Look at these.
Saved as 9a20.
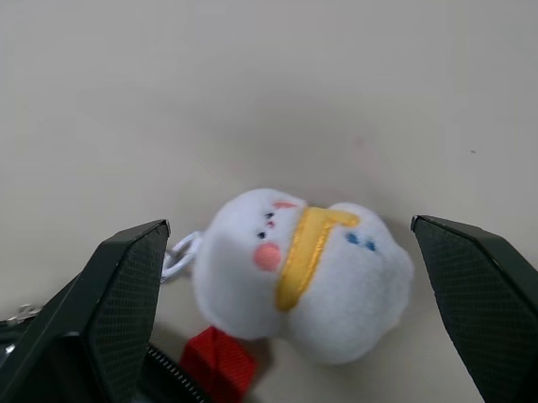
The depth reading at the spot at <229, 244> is 0.13 metres.
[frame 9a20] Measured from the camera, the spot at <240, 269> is 0.12 metres away.
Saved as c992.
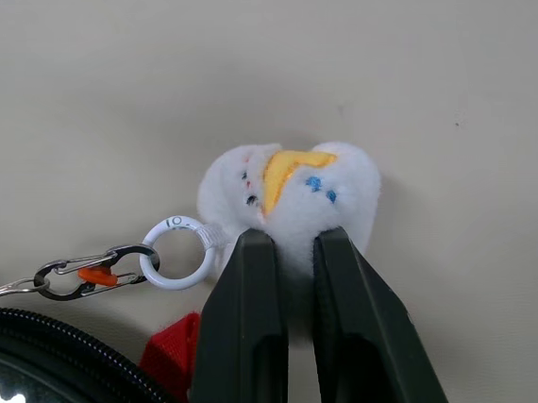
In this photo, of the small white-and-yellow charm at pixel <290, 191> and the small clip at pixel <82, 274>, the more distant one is the small clip.
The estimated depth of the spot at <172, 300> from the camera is 0.11 metres.
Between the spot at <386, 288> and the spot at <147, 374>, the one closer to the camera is the spot at <386, 288>.
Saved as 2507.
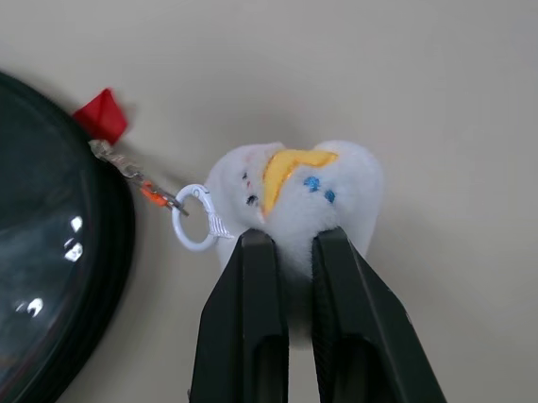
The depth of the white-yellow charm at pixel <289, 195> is 0.09 metres.
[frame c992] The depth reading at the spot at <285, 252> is 0.08 metres.
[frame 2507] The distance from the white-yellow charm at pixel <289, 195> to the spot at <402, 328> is 0.04 metres.
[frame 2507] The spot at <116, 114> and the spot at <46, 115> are 0.03 metres apart.
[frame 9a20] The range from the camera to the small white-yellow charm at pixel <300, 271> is 0.11 metres.
